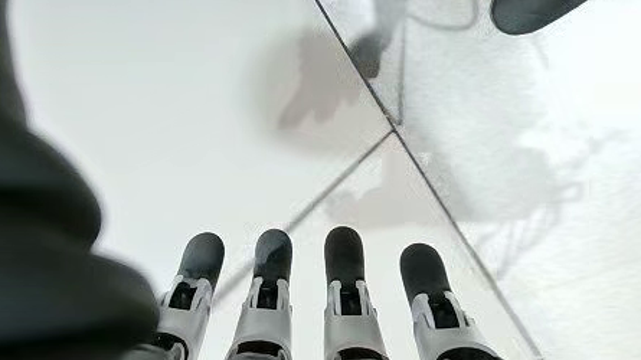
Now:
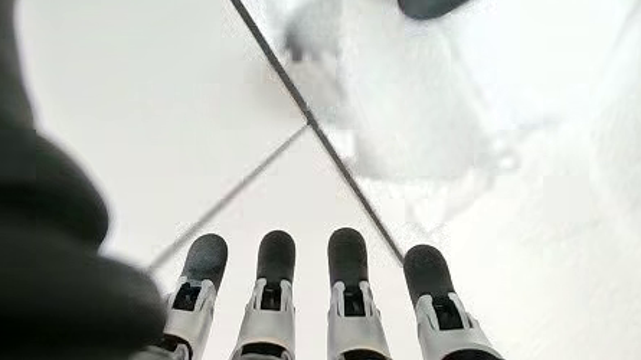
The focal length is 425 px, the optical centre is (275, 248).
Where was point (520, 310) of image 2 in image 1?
[613, 331]
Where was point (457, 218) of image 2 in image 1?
[544, 231]
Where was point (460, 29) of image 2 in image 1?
[550, 42]
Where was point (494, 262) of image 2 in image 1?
[585, 279]
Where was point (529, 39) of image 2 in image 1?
[626, 49]
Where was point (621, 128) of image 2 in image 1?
out of view
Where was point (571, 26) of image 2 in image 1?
out of view
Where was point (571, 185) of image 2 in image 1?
out of view
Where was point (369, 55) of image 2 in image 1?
[455, 67]
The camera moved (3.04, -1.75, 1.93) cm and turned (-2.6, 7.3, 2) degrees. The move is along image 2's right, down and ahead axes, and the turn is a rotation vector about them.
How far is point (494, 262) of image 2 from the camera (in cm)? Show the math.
In image 1: (585, 279)
Lens distortion: small
Corrected for the turn = (585, 279) rotated by (2.6, -7.3, -2) degrees = (509, 249)
Disparity in x = 509 - 494 = 15 px
Pixels from centre = 509 - 275 = 234 px
Depth = (focal length · move right - pixels from centre · move ahead) / disparity = (425 · 3.04 - 234 · 1.93) / 15 = (1292 - 451.62) / 15 = 840.38 / 15 = 56.0 cm
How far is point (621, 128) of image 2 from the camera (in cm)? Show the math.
In image 1: out of view, so can't triangulate
Depth ≈ 46.3 cm
